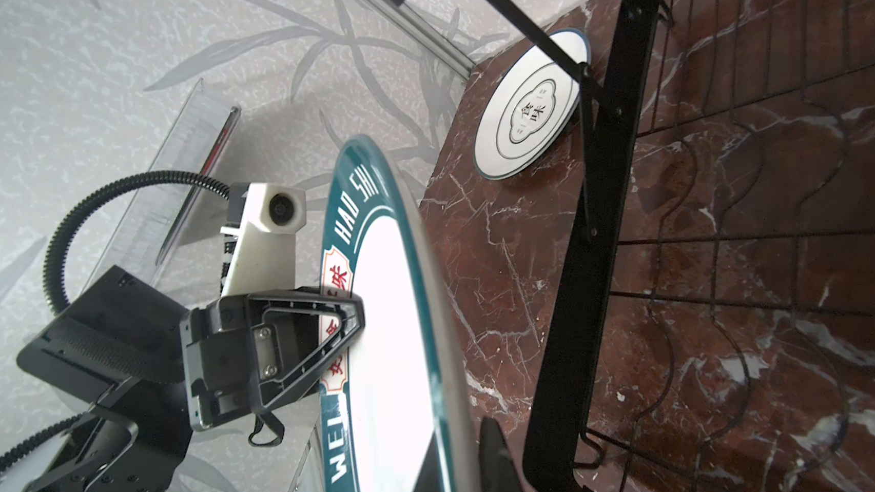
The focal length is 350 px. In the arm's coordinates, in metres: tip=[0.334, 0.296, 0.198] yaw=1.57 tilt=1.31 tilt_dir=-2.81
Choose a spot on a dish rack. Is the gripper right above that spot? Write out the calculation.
Dish rack: at (751, 397)
Spot straight below the gripper: (738, 487)
Error right in the image ≈ 0.023 m
Error up in the image ≈ 0.037 m
Image right, in the arm's axes = (cos(yaw), sin(yaw)) = (cos(1.57), sin(1.57)) = (0.001, 1.000)
Image up, in the arm's axes = (-sin(yaw), cos(yaw)) = (-1.000, 0.001)
Move = error right × image right + error up × image up = 0.023 × (0.001, 1.000) + 0.037 × (-1.000, 0.001) = (-0.037, 0.023) m
Goal = tip + move = (0.334, 0.296) + (-0.037, 0.023) = (0.297, 0.319) m
Length of the move = √((-0.037)² + 0.023²) = 0.044 m
Lined up (within 0.02 m)? 0.044 ≥ 0.02, so no
